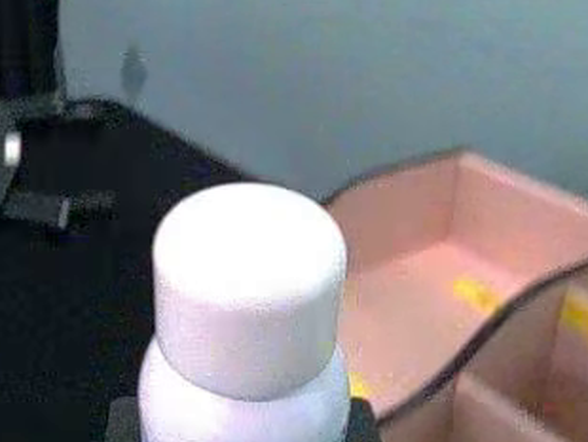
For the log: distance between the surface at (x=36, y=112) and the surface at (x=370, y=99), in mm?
258 mm
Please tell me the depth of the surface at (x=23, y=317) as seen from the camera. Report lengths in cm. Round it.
50 cm
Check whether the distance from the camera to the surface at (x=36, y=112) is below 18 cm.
No
